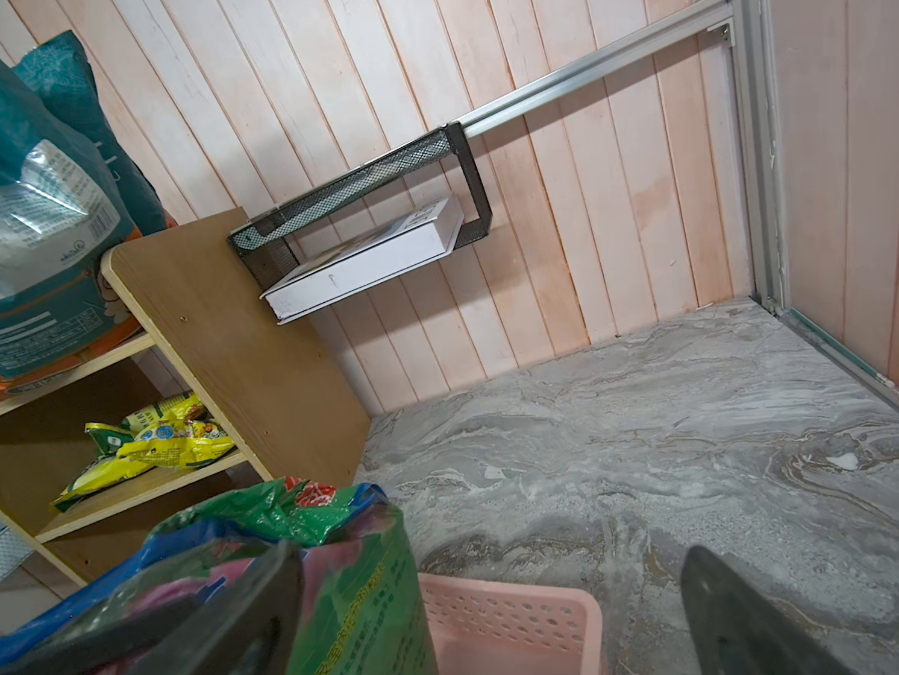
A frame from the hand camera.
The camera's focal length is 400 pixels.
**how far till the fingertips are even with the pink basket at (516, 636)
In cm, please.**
Estimated 12.9 cm.

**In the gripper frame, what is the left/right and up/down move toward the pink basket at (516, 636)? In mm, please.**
Shift 19 mm right and 259 mm down.

